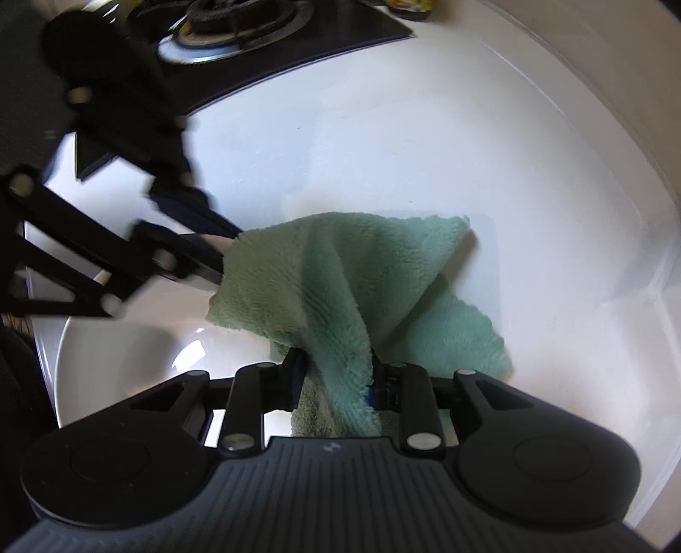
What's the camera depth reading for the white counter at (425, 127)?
22.9 cm
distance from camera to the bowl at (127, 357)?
18.1 cm
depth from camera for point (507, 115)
23.6 cm
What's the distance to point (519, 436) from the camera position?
5.3 cm
